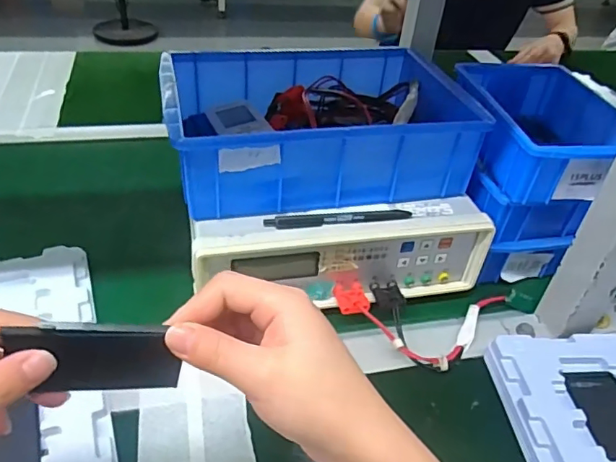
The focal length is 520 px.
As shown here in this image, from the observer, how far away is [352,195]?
19.38 inches

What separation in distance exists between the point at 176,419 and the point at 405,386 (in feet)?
0.661

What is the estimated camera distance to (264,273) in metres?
0.479

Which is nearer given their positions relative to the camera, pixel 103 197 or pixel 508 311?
pixel 508 311

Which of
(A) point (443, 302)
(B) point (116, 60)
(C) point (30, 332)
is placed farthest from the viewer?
(B) point (116, 60)

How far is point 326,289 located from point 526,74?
351mm

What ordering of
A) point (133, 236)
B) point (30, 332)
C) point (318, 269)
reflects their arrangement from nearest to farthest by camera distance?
1. point (30, 332)
2. point (318, 269)
3. point (133, 236)

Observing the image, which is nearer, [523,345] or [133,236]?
[523,345]

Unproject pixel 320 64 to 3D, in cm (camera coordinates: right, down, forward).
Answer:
(1.5, -19.0, 59.8)

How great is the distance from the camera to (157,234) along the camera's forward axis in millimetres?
621

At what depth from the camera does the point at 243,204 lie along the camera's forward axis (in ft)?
1.531

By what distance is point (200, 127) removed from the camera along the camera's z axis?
579 millimetres

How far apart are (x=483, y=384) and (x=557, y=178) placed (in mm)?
199

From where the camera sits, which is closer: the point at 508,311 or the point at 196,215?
the point at 196,215

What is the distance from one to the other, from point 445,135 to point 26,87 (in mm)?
732

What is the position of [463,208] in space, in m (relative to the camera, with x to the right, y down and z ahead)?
(0.154, -0.022, 0.517)

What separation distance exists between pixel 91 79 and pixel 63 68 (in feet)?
0.335

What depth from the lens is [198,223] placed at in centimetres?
46.3

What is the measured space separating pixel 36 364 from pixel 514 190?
41.2 centimetres

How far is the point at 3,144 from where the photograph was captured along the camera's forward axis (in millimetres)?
722

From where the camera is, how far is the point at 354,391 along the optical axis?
243 mm

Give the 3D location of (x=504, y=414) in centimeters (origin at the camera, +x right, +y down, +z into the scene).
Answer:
(17.2, 16.1, 45.6)

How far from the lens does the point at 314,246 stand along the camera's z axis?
478 millimetres
